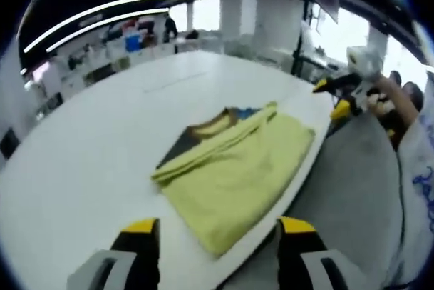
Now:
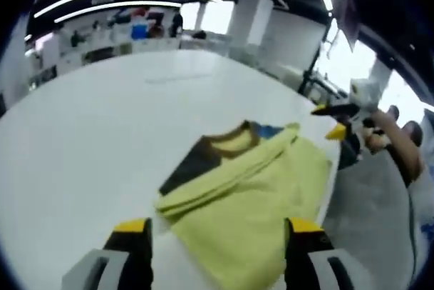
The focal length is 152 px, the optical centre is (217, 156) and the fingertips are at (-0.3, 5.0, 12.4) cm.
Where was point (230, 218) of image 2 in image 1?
[205, 181]
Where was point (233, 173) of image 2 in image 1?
[207, 149]
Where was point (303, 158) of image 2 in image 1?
[281, 130]
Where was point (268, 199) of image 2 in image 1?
[241, 166]
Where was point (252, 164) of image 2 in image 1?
[225, 140]
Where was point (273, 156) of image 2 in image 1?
[247, 132]
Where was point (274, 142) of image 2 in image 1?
[250, 121]
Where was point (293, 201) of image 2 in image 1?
[267, 167]
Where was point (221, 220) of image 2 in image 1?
[198, 182]
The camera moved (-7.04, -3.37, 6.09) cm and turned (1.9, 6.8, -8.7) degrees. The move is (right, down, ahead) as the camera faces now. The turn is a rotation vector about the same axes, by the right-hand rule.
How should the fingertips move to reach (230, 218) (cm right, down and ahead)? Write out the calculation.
Same point in image 1: (205, 181)
Lens distortion: small
Without the rotation = (205, 181) rotated by (-1.9, -6.8, 8.7) degrees = (182, 183)
Shift in x = 182 - 230 = -48 px
Pixels from centre = 182 - 217 = -35 px
Depth = (focal length * move right - pixels from centre * move ahead) / shift = (152 * (-7.04) - (-35) * 6.09) / (-48) = (-1070.08 - (-213.15)) / (-48) = -856.93 / (-48) = 17.9 cm
Right of the camera ≈ 1.7 cm
Down from the camera ≈ 7.7 cm
Offset = (right, down, depth) - fingertips = (1.7, 7.7, 17.9) - (-0.3, 5.0, 12.4) = (2.0, 2.7, 5.5) cm
Between the fingers? no
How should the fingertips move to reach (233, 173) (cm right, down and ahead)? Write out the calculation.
Same point in image 1: (207, 149)
Lens distortion: small
Without the rotation = (207, 149) rotated by (-1.9, -6.8, 8.7) degrees = (190, 151)
Shift in x = 190 - 233 = -43 px
Pixels from centre = 190 - 217 = -27 px
Depth = (focal length * move right - pixels from centre * move ahead) / shift = (152 * (-7.04) - (-27) * 6.09) / (-43) = (-1070.08 - (-164.43)) / (-43) = -905.65 / (-43) = 21.1 cm
Right of the camera = (x - centre x) * depth / focal length = (233 - 217) * 21.1 / 152 = 2.2 cm
Down from the camera = (y - centre y) * depth / focal length = (173 - 156) * 21.1 / 152 = 2.4 cm
Offset = (right, down, depth) - fingertips = (2.2, 2.4, 21.1) - (-0.3, 5.0, 12.4) = (2.5, -2.6, 8.7) cm
Between the fingers? no
